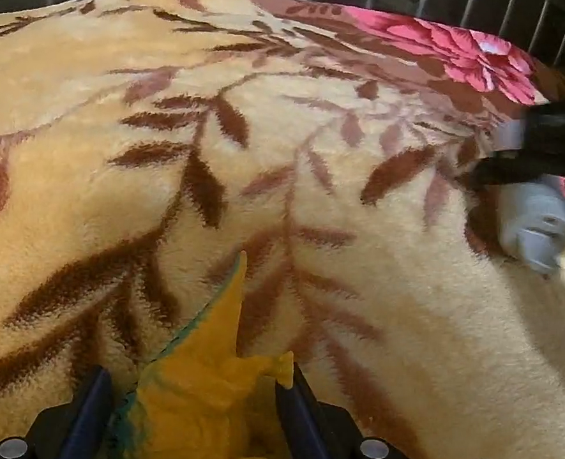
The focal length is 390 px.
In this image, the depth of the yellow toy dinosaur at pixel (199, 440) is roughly 0.077 m.
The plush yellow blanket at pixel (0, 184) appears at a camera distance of 0.147 m.
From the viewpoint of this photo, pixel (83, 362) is 0.107 m away.
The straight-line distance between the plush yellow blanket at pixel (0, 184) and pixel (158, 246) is 0.085 m.
